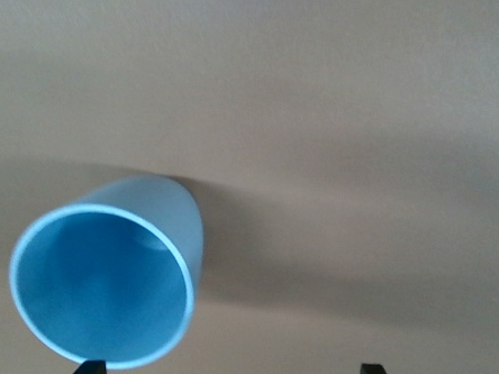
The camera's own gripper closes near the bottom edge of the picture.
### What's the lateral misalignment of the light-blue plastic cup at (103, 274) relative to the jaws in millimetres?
left: 82

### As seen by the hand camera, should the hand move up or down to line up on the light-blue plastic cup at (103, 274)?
up

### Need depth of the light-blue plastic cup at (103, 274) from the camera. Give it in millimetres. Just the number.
250

